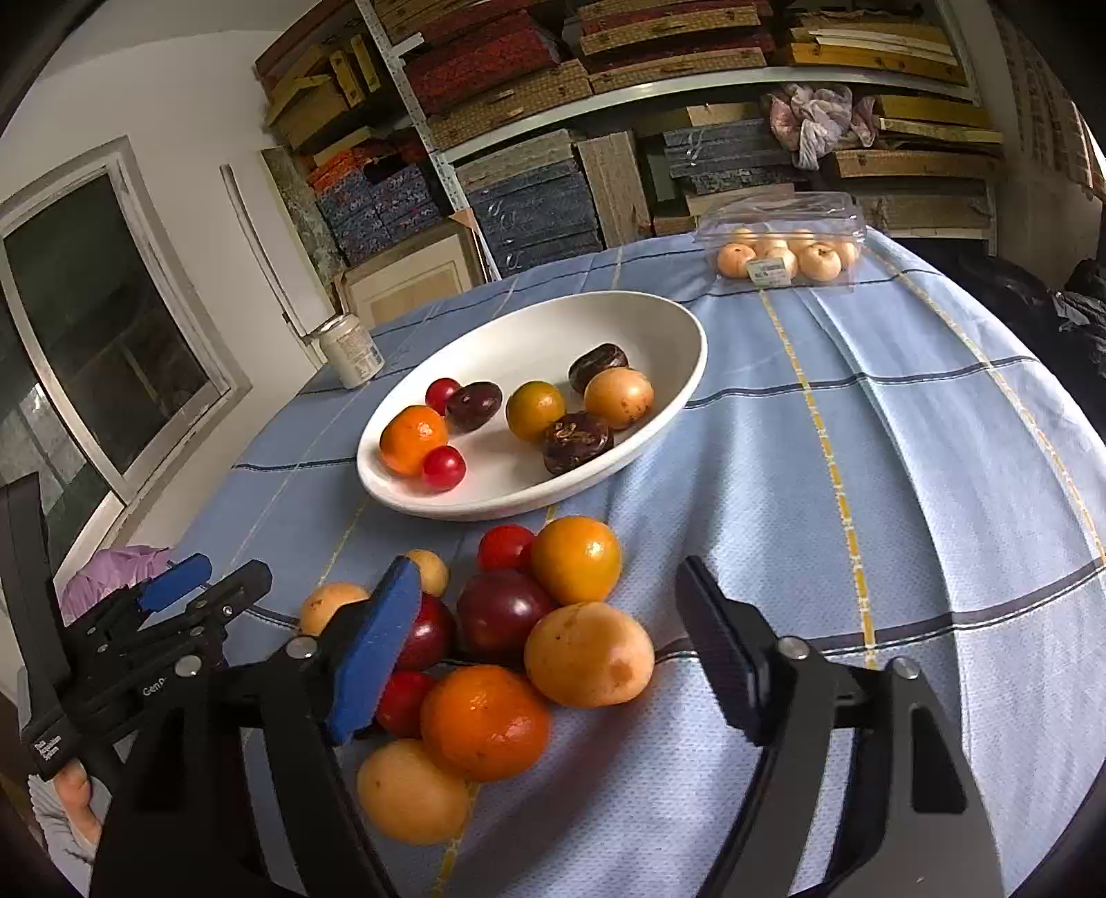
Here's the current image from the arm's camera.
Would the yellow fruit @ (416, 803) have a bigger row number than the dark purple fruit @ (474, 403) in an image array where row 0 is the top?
yes

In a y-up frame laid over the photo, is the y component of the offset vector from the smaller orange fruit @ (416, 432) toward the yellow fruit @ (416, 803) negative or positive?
negative

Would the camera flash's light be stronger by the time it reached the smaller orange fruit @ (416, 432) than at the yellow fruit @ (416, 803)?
no

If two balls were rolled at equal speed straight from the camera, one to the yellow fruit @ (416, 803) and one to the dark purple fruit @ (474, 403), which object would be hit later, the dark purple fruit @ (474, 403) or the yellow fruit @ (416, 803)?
the dark purple fruit

